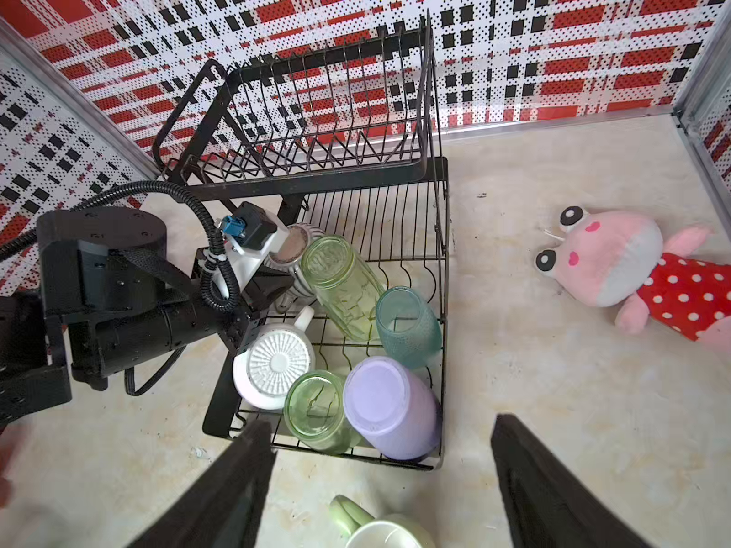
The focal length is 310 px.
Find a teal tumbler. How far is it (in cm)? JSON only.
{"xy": [408, 328], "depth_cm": 32.1}
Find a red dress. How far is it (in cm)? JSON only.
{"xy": [688, 292], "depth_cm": 32.4}
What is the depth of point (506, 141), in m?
0.57
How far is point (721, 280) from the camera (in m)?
0.32
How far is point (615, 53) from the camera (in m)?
0.50
